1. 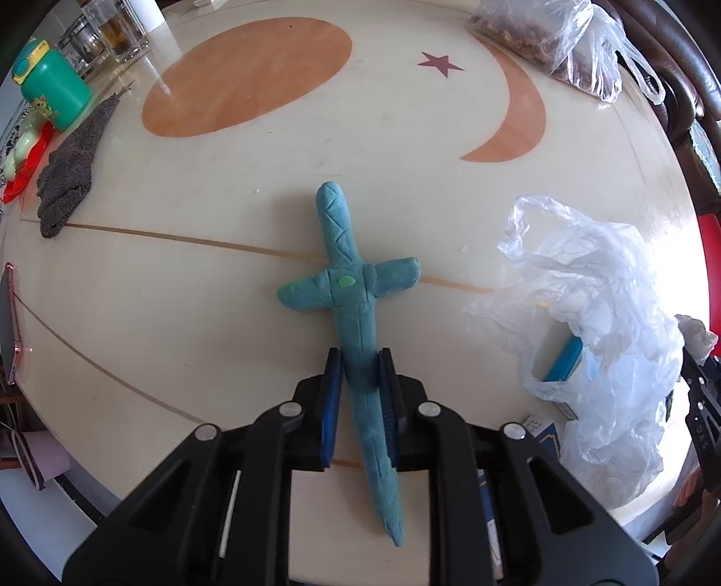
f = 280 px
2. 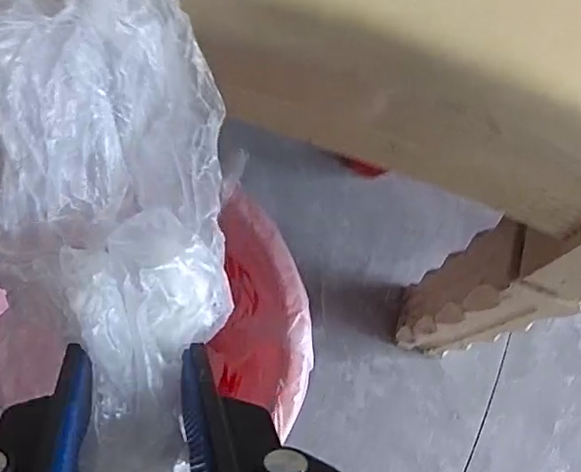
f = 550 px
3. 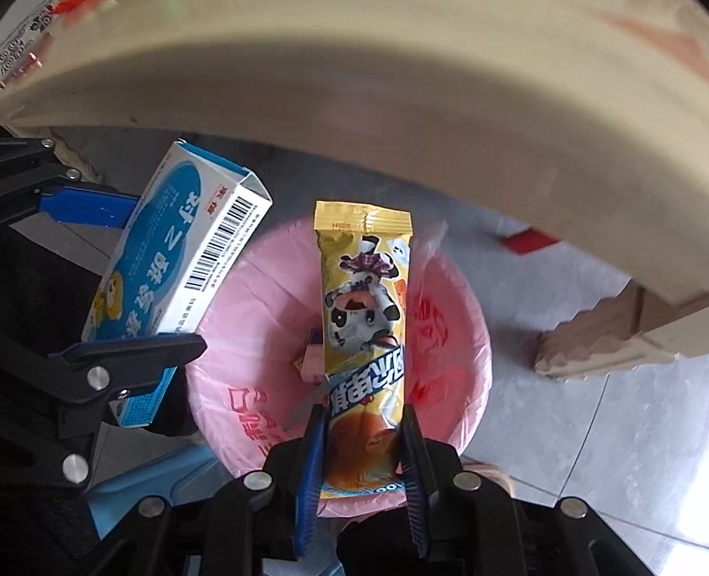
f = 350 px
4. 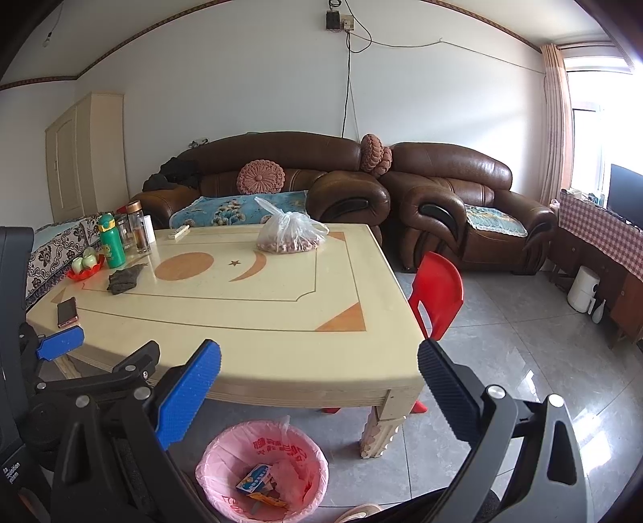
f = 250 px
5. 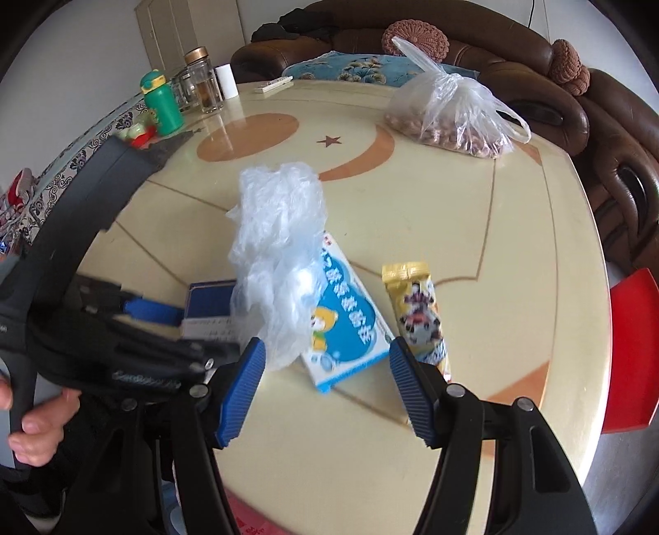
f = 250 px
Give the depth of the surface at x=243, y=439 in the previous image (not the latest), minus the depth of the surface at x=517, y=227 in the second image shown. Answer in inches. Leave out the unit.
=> 3.9
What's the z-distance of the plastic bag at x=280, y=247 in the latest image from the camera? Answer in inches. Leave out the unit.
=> 6.0
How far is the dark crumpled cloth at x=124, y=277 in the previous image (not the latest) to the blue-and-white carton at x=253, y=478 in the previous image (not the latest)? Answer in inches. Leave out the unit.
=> 26.9
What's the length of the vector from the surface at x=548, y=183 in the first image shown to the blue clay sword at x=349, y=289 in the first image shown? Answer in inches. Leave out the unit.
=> 6.1
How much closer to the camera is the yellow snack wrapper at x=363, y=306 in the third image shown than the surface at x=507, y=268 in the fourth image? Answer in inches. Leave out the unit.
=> 55.8
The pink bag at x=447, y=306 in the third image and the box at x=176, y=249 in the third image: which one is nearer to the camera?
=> box
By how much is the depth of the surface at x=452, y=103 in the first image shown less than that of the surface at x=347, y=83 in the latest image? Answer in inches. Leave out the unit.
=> 15.2
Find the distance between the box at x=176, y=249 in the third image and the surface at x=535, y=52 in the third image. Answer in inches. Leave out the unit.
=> 6.5
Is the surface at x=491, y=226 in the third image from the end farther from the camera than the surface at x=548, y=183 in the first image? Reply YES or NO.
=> YES.
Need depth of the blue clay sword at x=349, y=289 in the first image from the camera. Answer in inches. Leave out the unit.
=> 4.8
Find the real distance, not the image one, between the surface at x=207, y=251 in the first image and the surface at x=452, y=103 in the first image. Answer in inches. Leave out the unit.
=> 7.5
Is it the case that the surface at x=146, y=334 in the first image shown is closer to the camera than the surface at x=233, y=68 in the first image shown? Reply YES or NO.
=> YES.
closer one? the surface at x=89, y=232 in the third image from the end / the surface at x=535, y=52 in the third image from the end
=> surface at x=535, y=52 in the third image from the end
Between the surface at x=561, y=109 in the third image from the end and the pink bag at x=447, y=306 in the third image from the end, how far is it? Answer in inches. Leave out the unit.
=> 8.8
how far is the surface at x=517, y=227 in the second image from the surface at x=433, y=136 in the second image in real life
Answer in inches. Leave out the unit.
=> 6.8
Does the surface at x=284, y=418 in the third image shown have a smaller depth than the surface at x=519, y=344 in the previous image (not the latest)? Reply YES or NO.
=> YES.
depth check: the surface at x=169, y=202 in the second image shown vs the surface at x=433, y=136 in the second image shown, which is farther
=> surface at x=433, y=136 in the second image shown
